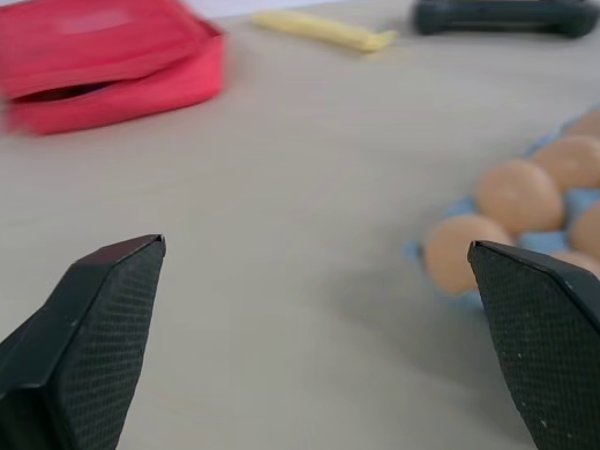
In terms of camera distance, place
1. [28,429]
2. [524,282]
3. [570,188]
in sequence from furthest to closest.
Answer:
[570,188], [524,282], [28,429]

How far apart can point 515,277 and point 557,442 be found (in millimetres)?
28

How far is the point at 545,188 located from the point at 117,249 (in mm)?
208

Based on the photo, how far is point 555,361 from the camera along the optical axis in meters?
0.072

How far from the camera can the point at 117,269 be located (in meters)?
0.074

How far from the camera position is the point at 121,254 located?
79mm

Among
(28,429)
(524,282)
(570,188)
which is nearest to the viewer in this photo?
(28,429)

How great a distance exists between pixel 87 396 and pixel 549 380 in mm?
71

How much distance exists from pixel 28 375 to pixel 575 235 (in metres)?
0.217

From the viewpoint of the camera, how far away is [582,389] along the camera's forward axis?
0.217 feet

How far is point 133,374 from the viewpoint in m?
0.082

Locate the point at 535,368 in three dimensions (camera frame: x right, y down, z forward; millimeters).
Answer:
(40, 24, 77)

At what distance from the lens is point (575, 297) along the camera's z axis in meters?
0.069

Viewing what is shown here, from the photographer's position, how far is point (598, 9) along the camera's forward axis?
0.549 m

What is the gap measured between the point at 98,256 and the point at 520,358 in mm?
77

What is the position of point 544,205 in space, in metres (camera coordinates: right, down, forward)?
(0.116, -0.009, 0.219)

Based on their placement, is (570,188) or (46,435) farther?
(570,188)

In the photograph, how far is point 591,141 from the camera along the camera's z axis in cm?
24.4

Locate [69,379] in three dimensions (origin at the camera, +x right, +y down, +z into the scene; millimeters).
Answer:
(-30, 20, 59)

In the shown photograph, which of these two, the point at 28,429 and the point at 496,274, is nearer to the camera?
the point at 28,429

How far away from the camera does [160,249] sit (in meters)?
0.100
